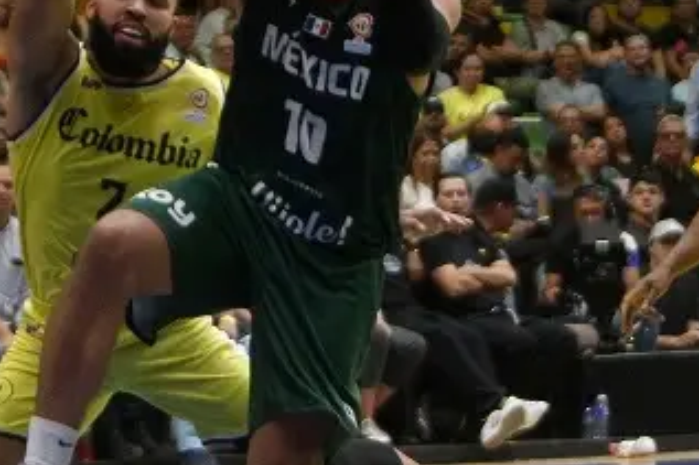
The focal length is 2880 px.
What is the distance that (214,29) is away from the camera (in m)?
17.1

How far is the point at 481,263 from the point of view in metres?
15.7

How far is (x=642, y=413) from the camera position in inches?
667

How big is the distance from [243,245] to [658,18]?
651 inches

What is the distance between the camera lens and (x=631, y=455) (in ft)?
53.8

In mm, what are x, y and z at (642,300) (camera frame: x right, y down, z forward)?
(830, 193, 8152)

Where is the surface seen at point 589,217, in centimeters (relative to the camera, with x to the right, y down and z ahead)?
(138, -9, 1649)

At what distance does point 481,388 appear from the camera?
15570 millimetres

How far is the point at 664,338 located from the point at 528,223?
1206 millimetres

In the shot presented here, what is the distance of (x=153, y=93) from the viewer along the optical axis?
681 cm

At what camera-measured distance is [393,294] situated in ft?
50.6

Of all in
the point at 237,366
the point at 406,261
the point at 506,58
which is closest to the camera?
the point at 237,366

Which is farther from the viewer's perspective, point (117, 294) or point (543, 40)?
point (543, 40)

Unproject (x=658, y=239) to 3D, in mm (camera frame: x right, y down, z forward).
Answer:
(1759, 38, 16412)

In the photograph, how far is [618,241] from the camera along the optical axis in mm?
16474

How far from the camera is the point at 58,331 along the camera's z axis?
19.3ft

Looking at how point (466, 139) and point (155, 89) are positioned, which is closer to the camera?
point (155, 89)

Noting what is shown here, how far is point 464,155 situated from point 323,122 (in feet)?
36.1

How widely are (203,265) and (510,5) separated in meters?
15.3

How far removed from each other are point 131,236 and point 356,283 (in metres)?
0.54

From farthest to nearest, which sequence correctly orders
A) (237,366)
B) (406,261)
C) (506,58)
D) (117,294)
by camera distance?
(506,58), (406,261), (237,366), (117,294)

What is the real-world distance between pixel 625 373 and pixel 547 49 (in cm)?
377
